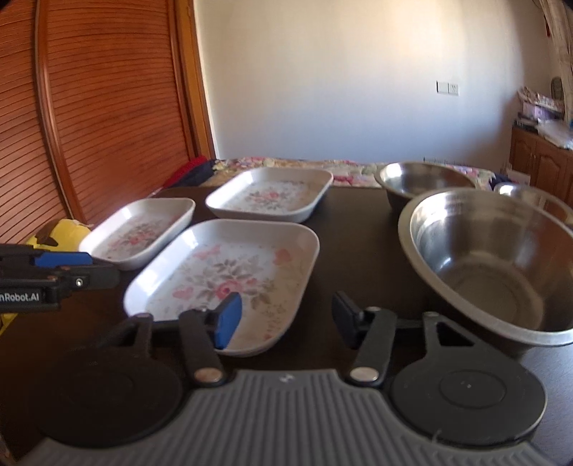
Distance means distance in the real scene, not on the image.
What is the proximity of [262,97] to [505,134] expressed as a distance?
6.386 feet

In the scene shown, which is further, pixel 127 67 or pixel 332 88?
pixel 332 88

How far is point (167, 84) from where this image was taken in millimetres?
937

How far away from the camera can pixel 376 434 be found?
0.038 metres

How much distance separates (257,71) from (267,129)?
0.483 meters

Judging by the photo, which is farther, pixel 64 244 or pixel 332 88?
pixel 332 88

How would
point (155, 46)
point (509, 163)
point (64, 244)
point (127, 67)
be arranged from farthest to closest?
point (509, 163), point (155, 46), point (127, 67), point (64, 244)

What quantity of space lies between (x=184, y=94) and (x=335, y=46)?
1163mm

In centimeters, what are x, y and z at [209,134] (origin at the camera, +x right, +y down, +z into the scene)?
(-68.6, -86.2, 205.4)

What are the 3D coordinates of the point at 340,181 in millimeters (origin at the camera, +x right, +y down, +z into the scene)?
(202, -220, 1041)

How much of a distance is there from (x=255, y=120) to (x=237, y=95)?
0.854 ft

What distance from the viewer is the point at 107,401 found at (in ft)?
0.128

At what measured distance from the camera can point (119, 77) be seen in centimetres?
68.3

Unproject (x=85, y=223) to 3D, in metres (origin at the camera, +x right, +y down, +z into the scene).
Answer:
(-0.652, -0.041, 0.655)

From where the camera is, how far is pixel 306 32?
4.904 feet

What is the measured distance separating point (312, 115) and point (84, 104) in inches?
62.46

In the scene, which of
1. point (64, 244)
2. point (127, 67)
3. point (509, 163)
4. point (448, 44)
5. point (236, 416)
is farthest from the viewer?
point (509, 163)

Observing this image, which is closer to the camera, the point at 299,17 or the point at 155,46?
the point at 155,46

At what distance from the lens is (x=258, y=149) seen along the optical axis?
82.62 inches

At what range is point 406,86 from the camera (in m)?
1.529

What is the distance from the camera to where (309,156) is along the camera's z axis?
6.625 feet

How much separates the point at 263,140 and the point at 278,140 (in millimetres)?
131

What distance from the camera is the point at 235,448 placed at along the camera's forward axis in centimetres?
3.6
